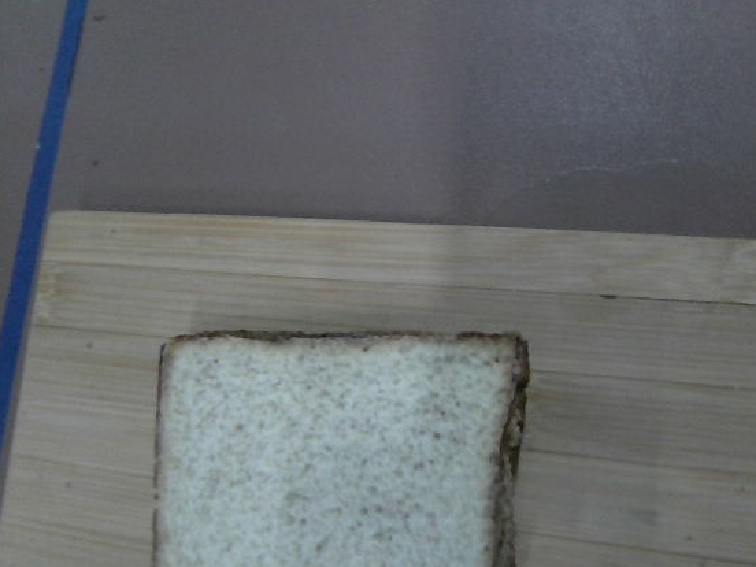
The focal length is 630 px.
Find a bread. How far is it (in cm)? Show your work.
Position in the image: (337, 466)
Endpoints: (155, 481), (511, 481)
Apparent size = 511 − 155 = 356 px
True size ≈ 9.0 cm
Depth = focal length × true size ÷ apparent size = 630 × 9.0 ÷ 356 = 15.9 cm
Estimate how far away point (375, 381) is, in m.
0.153
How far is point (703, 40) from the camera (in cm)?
20.3
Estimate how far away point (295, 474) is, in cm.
15.4
